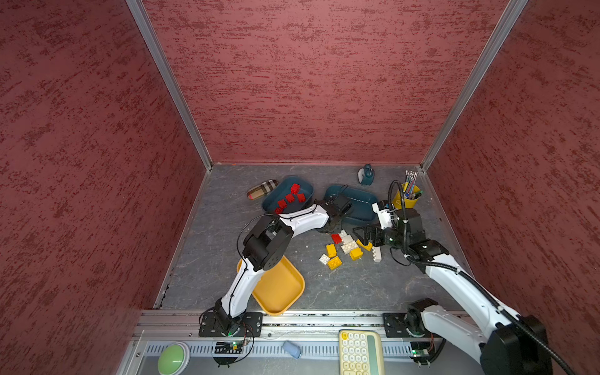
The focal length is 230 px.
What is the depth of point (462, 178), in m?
1.005
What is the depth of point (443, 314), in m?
0.602
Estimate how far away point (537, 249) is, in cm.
66.6
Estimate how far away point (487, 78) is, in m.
0.864
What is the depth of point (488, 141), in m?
0.857
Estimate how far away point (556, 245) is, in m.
0.615
